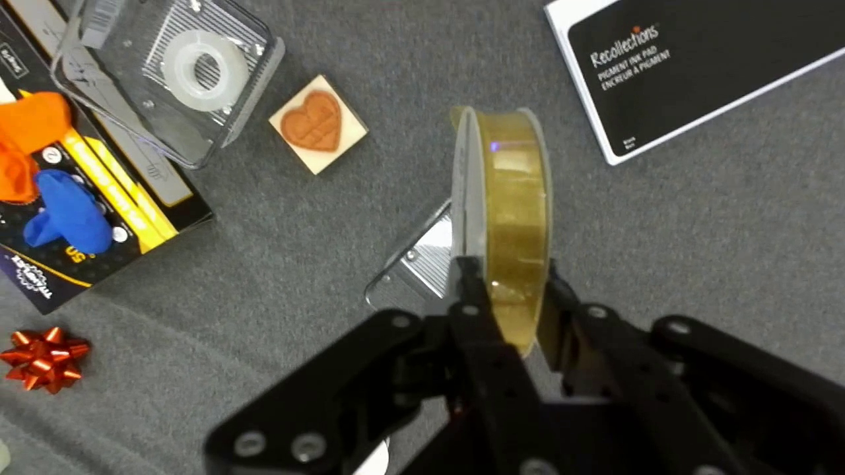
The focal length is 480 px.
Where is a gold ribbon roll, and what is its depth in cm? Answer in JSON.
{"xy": [500, 180], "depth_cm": 15.5}
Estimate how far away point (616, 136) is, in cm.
35.1
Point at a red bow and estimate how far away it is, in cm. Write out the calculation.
Location: (42, 358)
Endpoints: (28, 390), (59, 328)
Apparent span = sqrt((59 - 28)^2 + (390 - 328)^2) = 69 px
Actual span ≈ 5.8 cm
Depth = focal length * actual span / apparent span = 480 * 5.8 / 69 = 40.3 cm
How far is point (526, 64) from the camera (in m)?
0.35
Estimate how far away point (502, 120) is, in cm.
17.2
